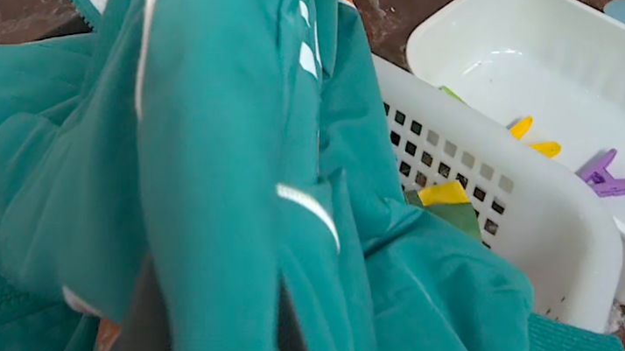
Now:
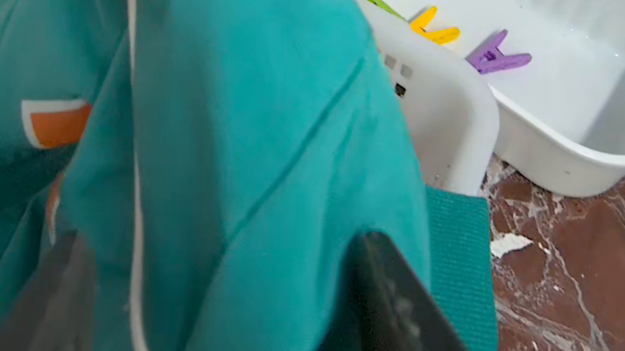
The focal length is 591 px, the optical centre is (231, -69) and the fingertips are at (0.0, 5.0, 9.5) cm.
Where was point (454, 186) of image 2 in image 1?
[575, 322]
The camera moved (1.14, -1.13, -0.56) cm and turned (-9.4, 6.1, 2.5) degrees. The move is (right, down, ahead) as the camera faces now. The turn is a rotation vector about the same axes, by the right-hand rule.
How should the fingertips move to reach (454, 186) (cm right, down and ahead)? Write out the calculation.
In image 1: (575, 322)
Lens distortion: small
With the camera's turn undone = (575, 322) rotated by (9.4, -6.1, -2.5) degrees = (484, 168)
Disparity in x = 484 − 454 = 30 px
Pixels from centre = 484 − 231 = 253 px
Depth = (focal length × move right − pixels from centre × move ahead) / disparity = (591 × 1.14 − 253 × (-0.56)) / 30 = (673.74 − (-141.68)) / 30 = 815.42 / 30 = 27.2 cm
Right of the camera ≈ 10.3 cm
Down from the camera ≈ 11.0 cm
Offset = (right, down, depth) − fingertips = (10.3, 11.0, 27.2) − (0.0, 5.0, 9.5) = (10.3, 6.0, 17.7) cm
Would closing now pinch that exact spot? no
